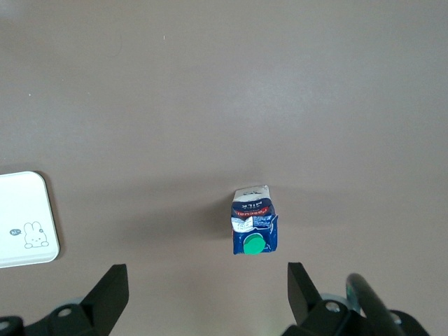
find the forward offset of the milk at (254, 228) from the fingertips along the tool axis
23.9 centimetres

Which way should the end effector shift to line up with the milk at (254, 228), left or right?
Right

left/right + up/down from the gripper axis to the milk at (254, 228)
Right by 5.6 centimetres; down by 5.8 centimetres

